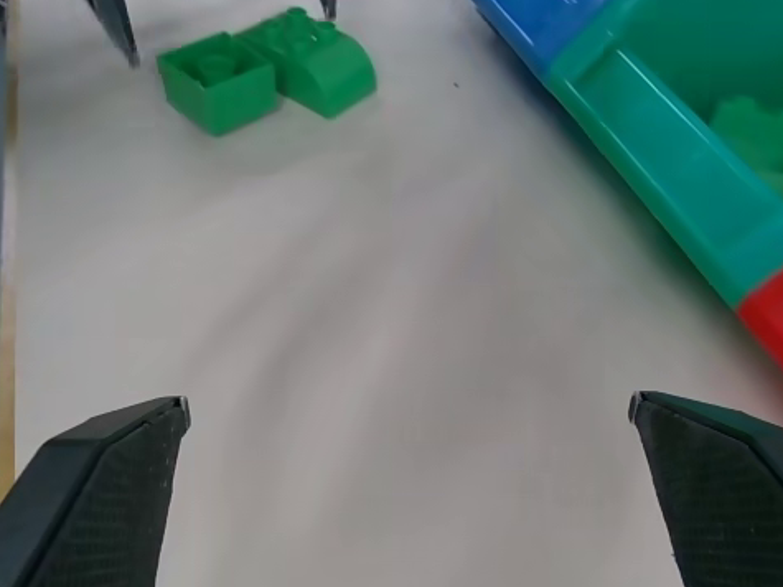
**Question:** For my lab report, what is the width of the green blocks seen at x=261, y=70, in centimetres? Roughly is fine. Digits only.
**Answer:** 4

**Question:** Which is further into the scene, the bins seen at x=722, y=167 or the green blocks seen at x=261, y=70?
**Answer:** green blocks

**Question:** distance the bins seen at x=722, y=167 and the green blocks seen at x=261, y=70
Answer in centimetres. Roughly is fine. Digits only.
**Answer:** 16

